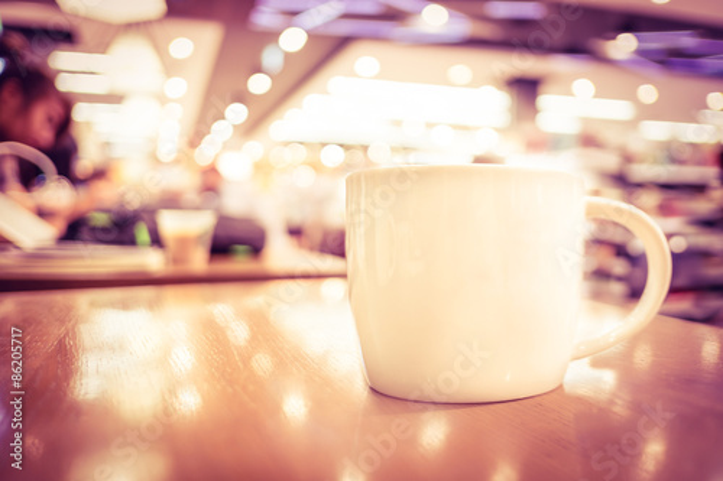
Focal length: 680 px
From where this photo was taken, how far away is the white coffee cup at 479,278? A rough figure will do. approximately 0.25 meters
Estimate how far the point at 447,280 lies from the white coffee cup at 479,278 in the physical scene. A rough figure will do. approximately 0.01 meters
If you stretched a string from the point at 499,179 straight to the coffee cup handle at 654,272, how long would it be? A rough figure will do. approximately 0.07 meters
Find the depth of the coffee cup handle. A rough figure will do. approximately 0.26 meters
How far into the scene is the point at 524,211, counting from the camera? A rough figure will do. approximately 0.25 meters
